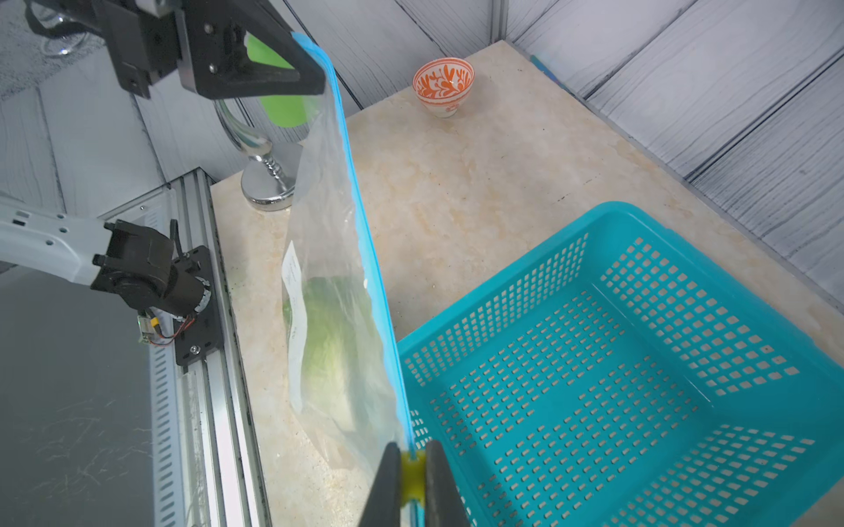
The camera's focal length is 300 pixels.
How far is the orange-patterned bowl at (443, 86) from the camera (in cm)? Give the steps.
Physical span ~ 10.6 cm
Edge pixels: (425, 107), (460, 58)
Apparent span = sqrt((460 - 425)**2 + (107 - 58)**2) = 60 px
Distance from the camera = focal length * physical span / apparent span = 300 * 10.6 / 60 = 53.0 cm
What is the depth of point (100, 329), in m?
0.507
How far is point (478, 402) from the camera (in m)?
0.353
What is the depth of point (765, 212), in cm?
38.1
